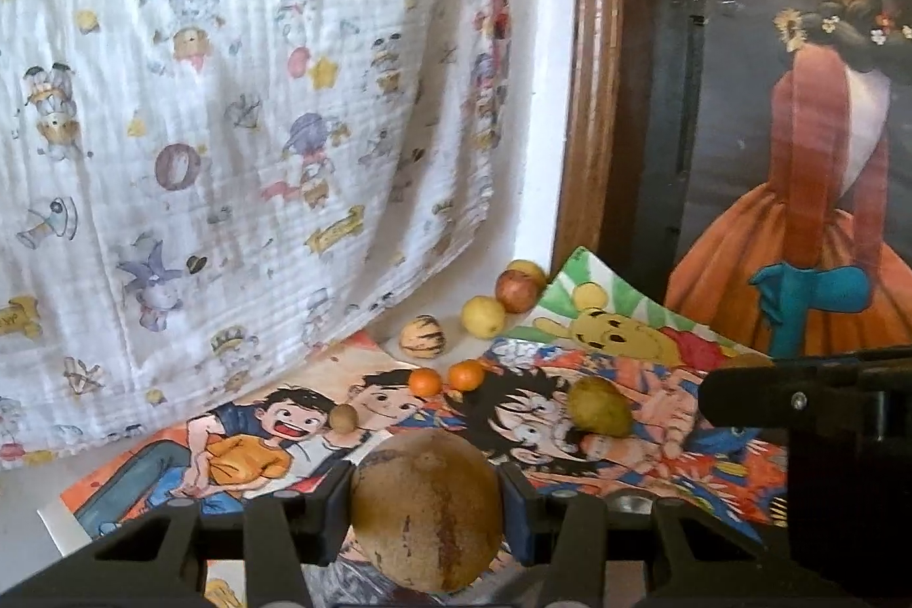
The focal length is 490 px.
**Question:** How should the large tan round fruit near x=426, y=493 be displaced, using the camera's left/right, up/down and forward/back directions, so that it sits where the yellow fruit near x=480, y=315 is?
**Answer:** Right by 0.071m, then up by 0.086m, then forward by 0.494m.

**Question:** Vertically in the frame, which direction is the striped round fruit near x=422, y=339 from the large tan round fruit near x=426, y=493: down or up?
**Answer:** Up.

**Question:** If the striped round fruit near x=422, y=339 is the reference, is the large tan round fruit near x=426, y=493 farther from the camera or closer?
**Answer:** Closer.

